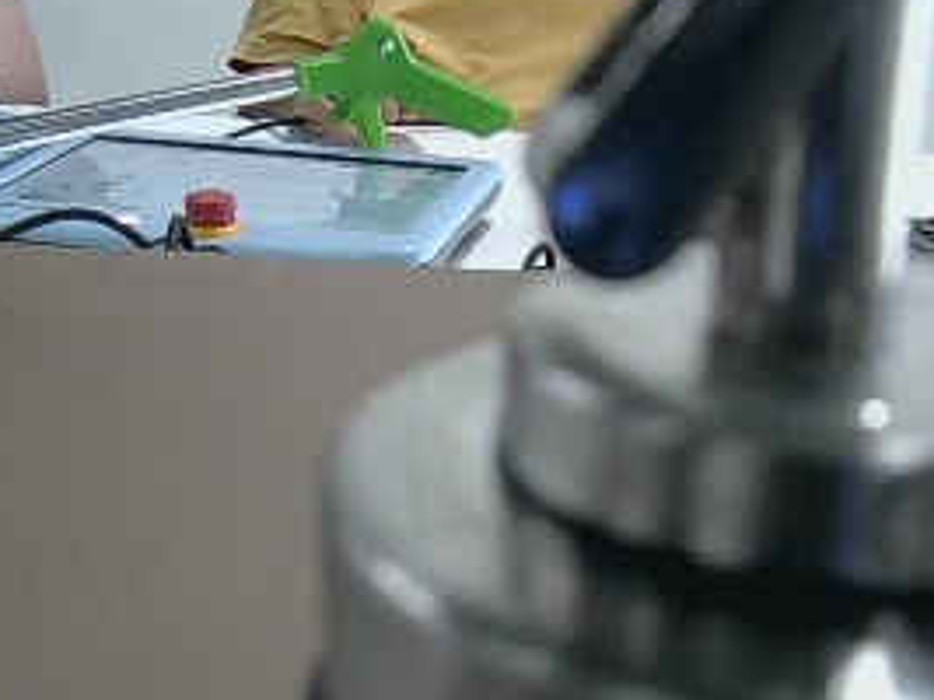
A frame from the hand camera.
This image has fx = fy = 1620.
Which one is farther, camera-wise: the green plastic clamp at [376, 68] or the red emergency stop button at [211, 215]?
the green plastic clamp
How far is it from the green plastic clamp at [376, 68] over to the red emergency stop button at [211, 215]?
~214 mm
